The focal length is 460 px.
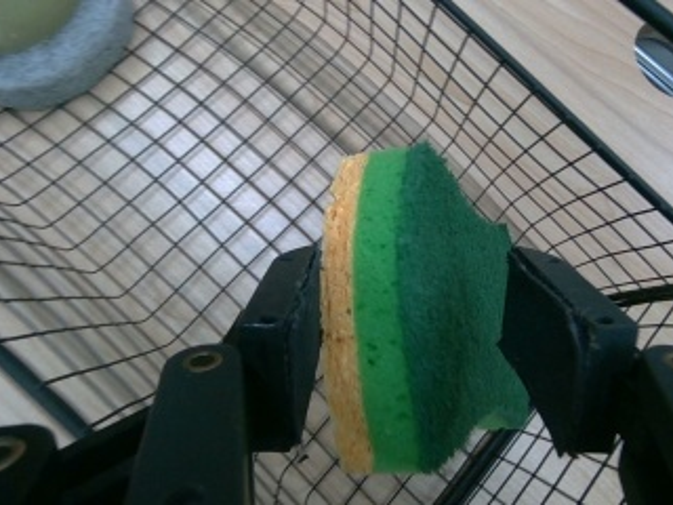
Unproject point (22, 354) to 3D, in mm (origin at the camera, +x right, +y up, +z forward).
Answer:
(-116, -38, 179)

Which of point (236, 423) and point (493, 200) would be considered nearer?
point (236, 423)

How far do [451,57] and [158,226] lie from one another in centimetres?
15.2

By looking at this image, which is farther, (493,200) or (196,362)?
(493,200)

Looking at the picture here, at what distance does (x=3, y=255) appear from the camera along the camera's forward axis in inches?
7.34

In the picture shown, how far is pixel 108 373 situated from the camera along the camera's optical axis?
0.586 ft

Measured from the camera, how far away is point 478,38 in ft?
0.43

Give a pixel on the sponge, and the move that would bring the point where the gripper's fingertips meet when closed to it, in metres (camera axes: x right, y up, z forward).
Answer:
[404,316], offset (-0.007, -0.004, -0.034)

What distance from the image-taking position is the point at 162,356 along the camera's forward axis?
18.0 centimetres

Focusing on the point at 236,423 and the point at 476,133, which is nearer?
the point at 236,423

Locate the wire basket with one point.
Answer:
(141, 243)

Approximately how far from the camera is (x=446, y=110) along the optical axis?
0.21 m

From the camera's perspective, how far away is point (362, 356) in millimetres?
78

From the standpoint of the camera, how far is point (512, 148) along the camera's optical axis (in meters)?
0.21

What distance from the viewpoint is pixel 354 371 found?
0.08m

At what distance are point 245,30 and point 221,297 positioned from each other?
121 millimetres

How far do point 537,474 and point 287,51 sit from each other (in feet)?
0.69

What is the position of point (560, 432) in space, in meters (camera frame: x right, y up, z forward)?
(0.037, -0.030, 0.072)

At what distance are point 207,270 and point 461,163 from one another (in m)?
0.12
